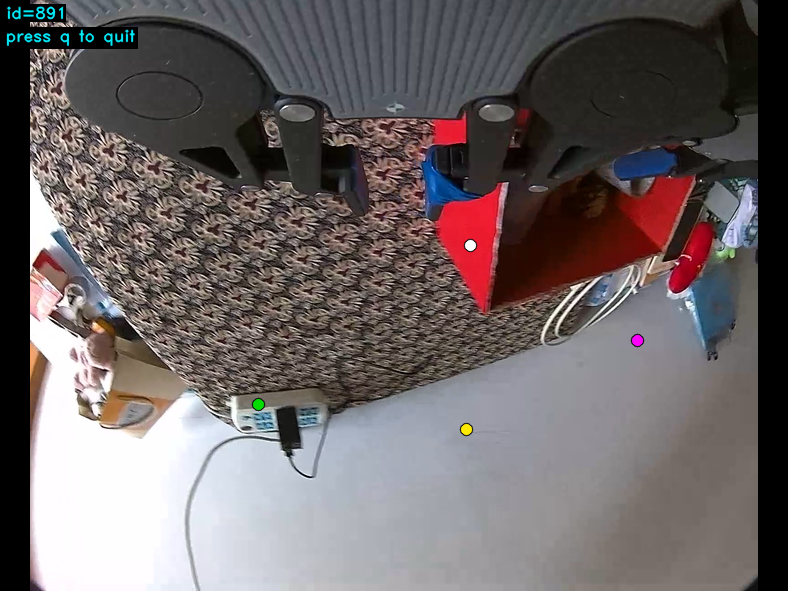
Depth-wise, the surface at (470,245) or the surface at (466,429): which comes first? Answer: The surface at (470,245) is the nearer one.
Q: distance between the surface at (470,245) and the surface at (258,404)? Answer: Estimated: 42.2 centimeters.
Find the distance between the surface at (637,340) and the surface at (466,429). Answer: About 49.3 centimeters.
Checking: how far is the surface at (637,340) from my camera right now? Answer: I'd estimate 67.9 centimeters.
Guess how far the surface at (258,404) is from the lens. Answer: Depth: 50.6 centimeters.
